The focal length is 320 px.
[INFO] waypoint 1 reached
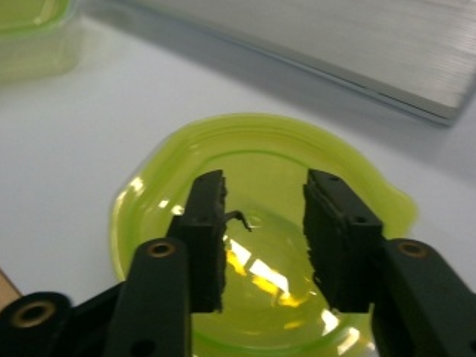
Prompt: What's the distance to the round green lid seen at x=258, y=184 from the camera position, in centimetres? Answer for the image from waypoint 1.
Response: 19.1cm

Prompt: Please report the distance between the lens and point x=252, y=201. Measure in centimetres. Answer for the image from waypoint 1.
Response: 18.9cm

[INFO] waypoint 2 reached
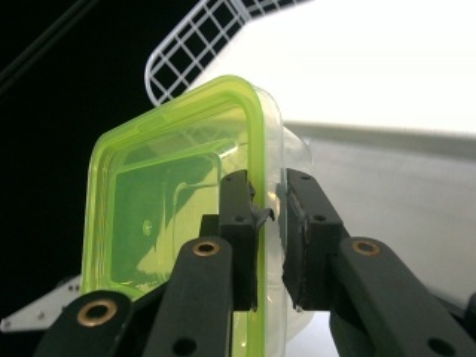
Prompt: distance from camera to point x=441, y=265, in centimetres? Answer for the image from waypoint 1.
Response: 6.4cm

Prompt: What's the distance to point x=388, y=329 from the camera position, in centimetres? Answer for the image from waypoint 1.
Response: 6.6cm

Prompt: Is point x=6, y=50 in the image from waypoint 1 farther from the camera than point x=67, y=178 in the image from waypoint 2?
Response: No

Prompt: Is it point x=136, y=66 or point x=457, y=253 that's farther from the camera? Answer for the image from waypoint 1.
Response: Point x=136, y=66

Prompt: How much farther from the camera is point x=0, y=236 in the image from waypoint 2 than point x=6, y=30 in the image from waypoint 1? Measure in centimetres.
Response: 76.9cm

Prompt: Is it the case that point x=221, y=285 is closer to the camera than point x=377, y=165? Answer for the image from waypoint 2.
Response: Yes

